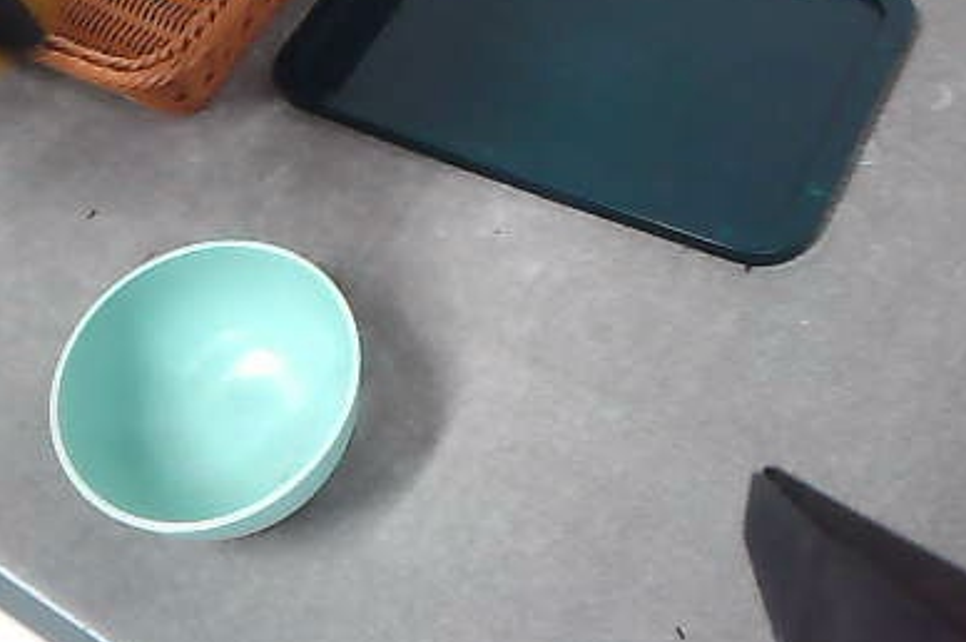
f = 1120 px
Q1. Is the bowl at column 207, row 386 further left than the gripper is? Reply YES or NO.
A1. YES

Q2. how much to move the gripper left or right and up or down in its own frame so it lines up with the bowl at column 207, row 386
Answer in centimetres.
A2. 5.3 cm to the left; 15.5 cm down

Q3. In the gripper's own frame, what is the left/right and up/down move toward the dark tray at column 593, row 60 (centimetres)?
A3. 12.2 cm to the right; 4.1 cm down

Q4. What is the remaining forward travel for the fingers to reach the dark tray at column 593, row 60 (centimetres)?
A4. approx. 41.7 cm

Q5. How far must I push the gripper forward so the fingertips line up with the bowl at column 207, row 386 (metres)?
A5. approx. 0.310 m

